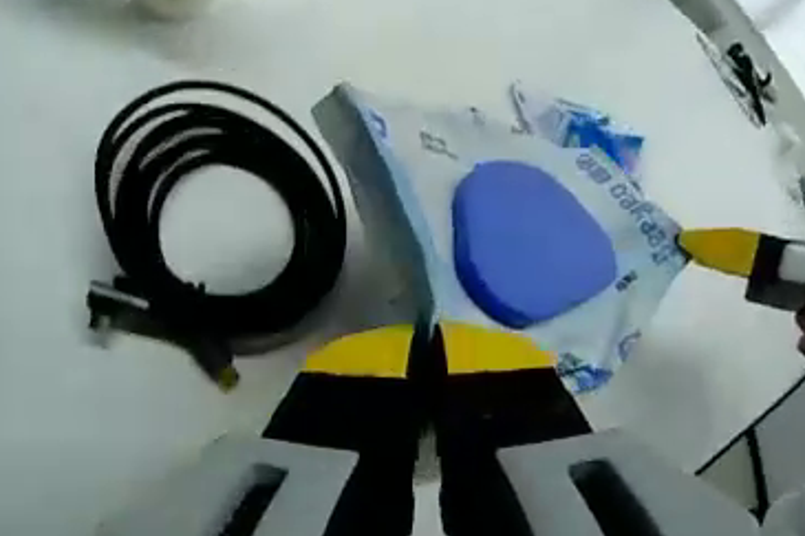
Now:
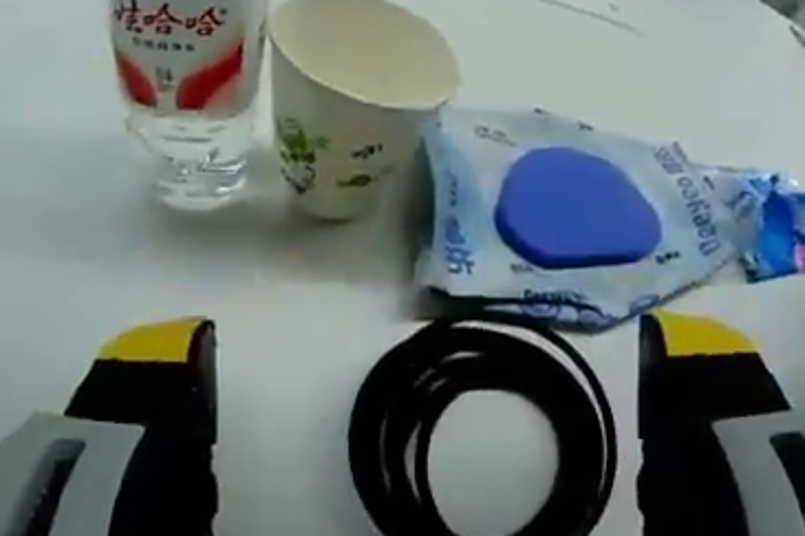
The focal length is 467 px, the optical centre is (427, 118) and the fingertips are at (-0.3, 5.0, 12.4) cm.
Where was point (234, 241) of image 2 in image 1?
[86, 18]
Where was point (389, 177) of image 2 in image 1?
out of view
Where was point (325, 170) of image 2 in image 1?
out of view
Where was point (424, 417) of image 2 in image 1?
[172, 168]
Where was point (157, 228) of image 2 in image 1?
[32, 1]
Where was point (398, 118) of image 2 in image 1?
out of view
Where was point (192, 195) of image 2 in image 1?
out of view
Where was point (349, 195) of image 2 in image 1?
out of view
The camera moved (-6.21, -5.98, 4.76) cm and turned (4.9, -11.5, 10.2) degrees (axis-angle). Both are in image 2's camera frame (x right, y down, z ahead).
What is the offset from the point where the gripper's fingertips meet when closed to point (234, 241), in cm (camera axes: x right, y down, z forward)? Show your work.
Same point in image 1: (86, 18)
Lens distortion: too large to triangulate
Depth by eye ≈ 18.3 cm
Right of the camera ≈ -8.2 cm
Down from the camera ≈ 5.3 cm
Offset = (right, down, depth) - fingertips = (-8.2, 5.3, 18.3) - (-0.3, 5.0, 12.4) = (-7.9, 0.3, 5.9) cm
Would closing now pinch that exact spot? no
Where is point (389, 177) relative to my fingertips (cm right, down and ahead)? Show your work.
Same point in image 1: out of view, so can't triangulate
Depth by eye ≈ 19.1 cm
Right of the camera = (x - centre x) × depth / focal length = (389 - 427) × 19.1 / 467 = -1.6 cm
Down from the camera = (y - centre y) × depth / focal length = (177 - 118) × 19.1 / 467 = 2.4 cm
Offset = (right, down, depth) - fingertips = (-1.6, 2.4, 19.1) - (-0.3, 5.0, 12.4) = (-1.3, -2.6, 6.7) cm
Would closing now pinch that exact spot? no
